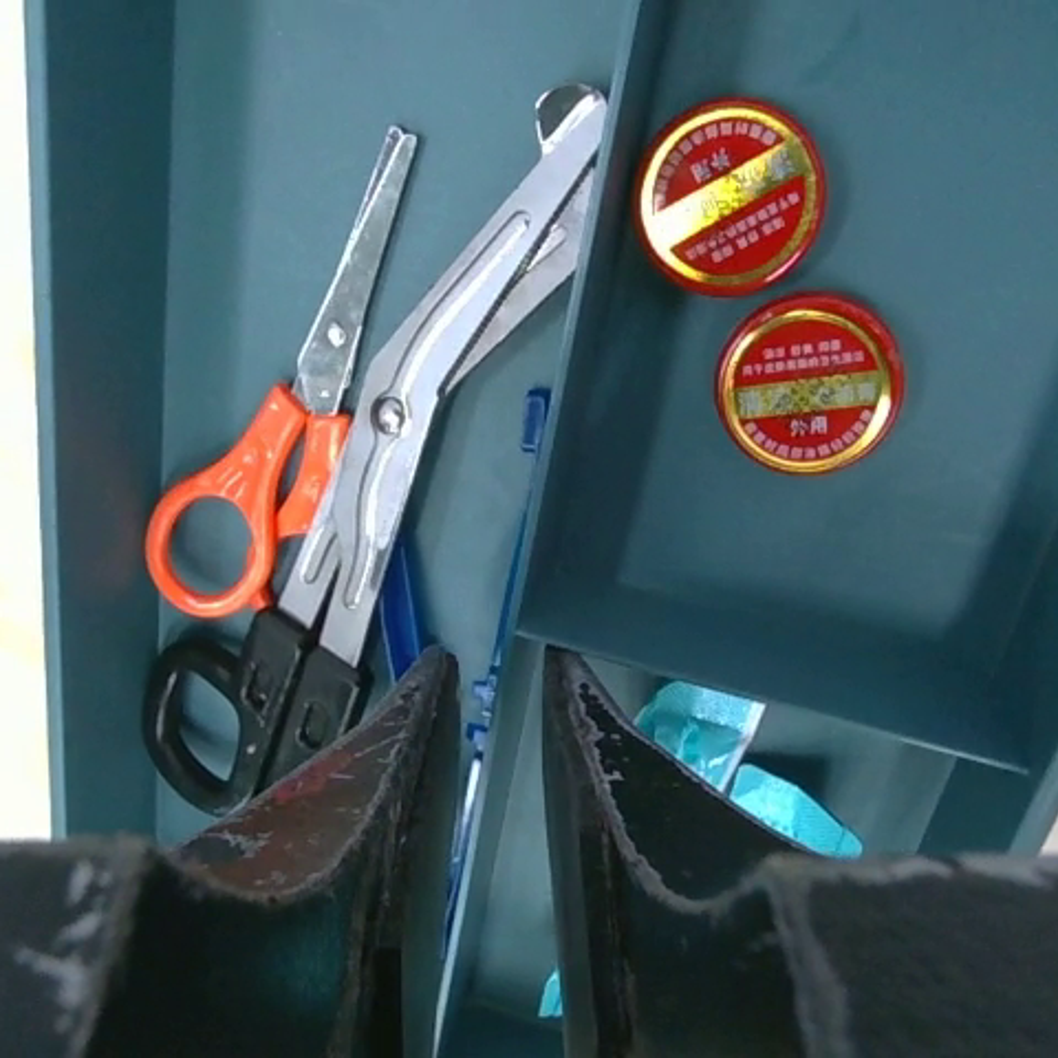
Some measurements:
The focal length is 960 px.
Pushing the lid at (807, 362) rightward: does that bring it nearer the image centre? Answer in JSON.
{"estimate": "no"}

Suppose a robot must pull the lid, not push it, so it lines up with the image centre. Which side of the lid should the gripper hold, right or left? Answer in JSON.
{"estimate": "left"}

